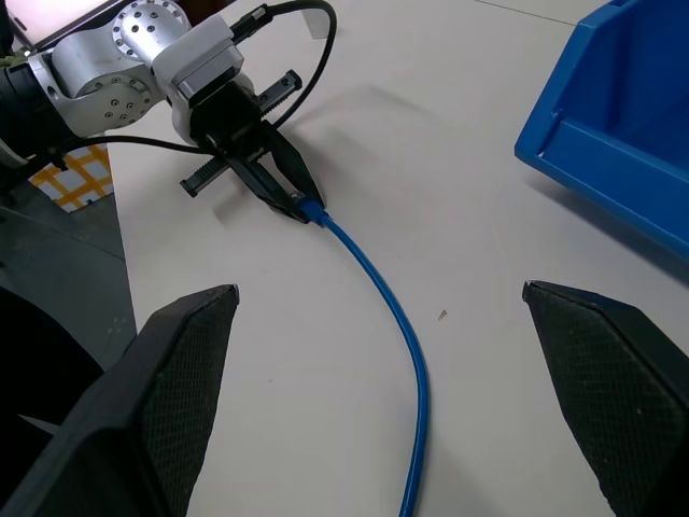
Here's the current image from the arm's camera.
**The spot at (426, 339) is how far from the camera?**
20.7 centimeters

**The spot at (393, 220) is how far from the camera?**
26.1 centimeters

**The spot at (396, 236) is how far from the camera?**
25.2 centimeters

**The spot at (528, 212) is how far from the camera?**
23.0 centimeters

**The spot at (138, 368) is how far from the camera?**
6.3 centimeters

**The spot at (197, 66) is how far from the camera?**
24.1 centimeters

